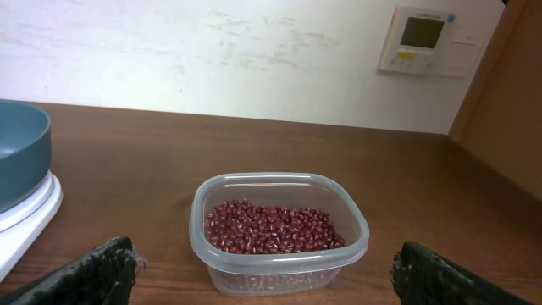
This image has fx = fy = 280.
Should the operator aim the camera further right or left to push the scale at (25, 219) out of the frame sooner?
Right.
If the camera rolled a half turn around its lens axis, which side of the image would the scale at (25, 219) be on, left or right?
Right.
